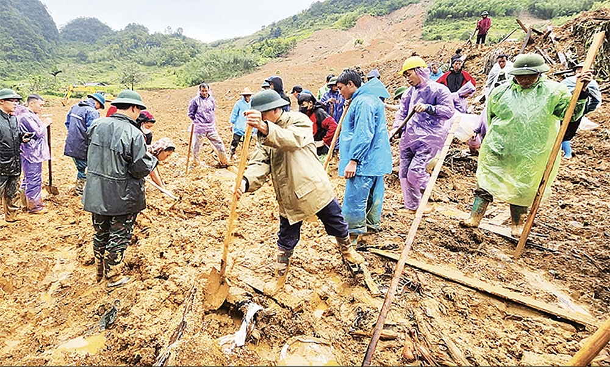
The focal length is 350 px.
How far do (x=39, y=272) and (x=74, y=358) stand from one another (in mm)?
1917

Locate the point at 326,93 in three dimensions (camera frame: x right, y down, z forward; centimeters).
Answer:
(54, -222, 857)

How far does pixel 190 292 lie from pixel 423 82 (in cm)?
349

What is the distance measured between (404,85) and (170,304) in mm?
14406

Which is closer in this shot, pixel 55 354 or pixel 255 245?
pixel 55 354

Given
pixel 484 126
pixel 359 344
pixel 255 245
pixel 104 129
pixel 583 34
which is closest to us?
pixel 359 344

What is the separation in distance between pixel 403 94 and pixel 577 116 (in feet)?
7.07

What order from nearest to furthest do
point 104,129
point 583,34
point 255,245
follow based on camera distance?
1. point 104,129
2. point 255,245
3. point 583,34

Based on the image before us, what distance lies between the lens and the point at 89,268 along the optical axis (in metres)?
3.68

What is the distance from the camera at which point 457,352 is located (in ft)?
7.00

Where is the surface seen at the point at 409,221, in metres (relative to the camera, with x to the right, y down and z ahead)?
(1.36, 0.50, 4.50)

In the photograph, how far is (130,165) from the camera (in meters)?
3.12

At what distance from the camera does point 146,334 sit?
240 centimetres

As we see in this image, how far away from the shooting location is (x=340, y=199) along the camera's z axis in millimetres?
5539

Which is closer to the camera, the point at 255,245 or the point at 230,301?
the point at 230,301

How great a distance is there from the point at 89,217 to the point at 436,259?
4.72 meters

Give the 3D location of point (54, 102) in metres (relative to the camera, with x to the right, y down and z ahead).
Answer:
(-13.86, -4.49, 19.14)

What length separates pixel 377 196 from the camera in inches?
156

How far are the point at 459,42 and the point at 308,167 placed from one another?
78.4 ft

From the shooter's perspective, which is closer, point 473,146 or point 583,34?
point 473,146

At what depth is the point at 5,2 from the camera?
5512 cm

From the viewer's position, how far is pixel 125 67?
43656 mm

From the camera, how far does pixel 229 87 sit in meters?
21.8
